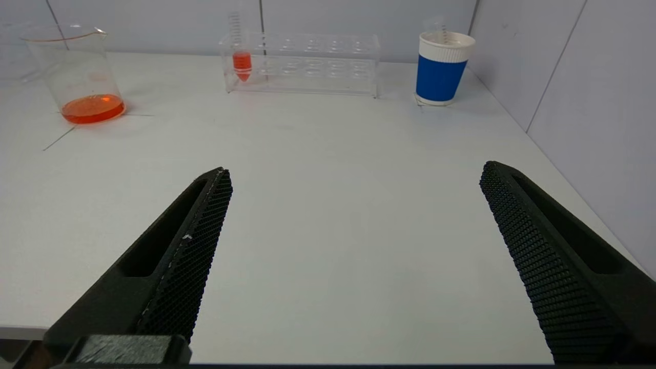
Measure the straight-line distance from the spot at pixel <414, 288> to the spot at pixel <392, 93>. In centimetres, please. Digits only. 37.0
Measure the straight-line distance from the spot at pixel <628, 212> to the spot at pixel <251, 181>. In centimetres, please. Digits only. 34.8
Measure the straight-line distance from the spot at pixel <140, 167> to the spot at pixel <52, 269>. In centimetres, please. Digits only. 13.8
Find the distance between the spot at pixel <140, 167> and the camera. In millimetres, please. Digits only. 362
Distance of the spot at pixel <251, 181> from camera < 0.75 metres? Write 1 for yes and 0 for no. 1
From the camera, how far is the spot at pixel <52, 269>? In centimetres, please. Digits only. 25.4
